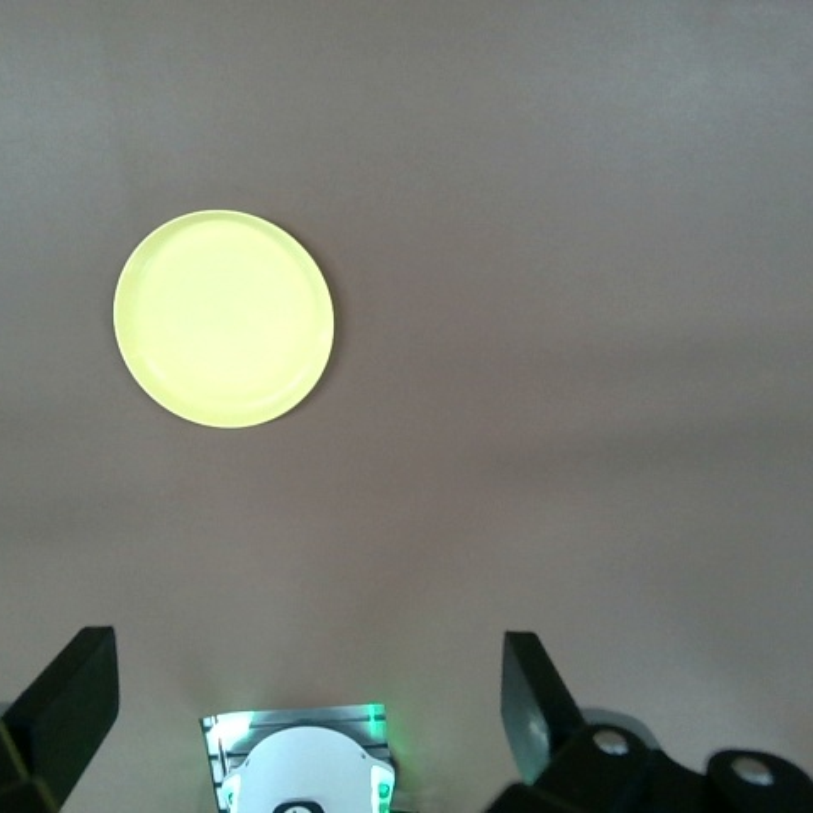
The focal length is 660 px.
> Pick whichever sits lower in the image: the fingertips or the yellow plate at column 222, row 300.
the fingertips
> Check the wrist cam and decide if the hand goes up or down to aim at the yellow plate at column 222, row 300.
up
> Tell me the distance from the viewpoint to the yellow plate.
approximately 56.2 cm
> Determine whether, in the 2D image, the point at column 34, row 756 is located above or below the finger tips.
below
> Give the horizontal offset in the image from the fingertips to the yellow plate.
left: 10.3 cm
